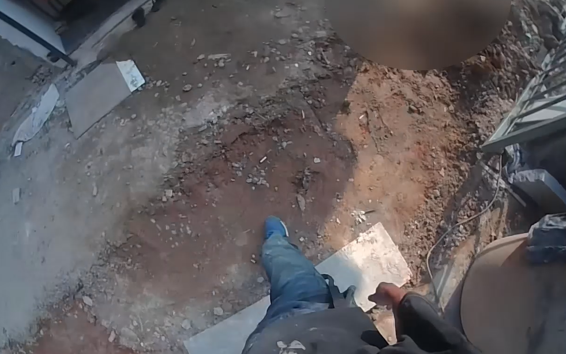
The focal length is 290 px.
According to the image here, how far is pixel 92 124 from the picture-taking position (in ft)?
4.761

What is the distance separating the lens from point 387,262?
123.6cm

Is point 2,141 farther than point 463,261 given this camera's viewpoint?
Yes

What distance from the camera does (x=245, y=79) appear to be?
1.485 meters

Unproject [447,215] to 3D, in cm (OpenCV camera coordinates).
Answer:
(87.2, 16.9, 132.1)

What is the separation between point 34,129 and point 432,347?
2359mm

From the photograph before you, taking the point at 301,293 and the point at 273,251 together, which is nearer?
the point at 301,293

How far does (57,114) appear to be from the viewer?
4.879 feet

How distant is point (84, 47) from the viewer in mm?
1550

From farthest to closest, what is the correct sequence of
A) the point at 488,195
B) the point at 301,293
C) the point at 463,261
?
the point at 488,195 > the point at 463,261 > the point at 301,293

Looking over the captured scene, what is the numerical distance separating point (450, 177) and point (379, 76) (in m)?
0.687

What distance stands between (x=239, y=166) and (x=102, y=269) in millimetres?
986

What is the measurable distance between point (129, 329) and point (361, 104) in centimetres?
184.3

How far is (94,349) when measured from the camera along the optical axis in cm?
127.8

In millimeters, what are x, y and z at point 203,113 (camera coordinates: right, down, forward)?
(-401, -337, 1430)

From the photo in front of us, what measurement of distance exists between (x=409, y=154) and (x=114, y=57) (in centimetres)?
188.6

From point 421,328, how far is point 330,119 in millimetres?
1322

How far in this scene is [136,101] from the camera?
4.855ft

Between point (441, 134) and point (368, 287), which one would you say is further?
point (441, 134)

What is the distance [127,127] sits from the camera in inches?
56.49

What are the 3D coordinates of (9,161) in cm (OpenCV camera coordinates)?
(-204.2, -20.0, 144.7)

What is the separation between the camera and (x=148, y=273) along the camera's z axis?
53.14 inches

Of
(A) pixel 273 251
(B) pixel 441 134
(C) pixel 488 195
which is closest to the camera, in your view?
(A) pixel 273 251
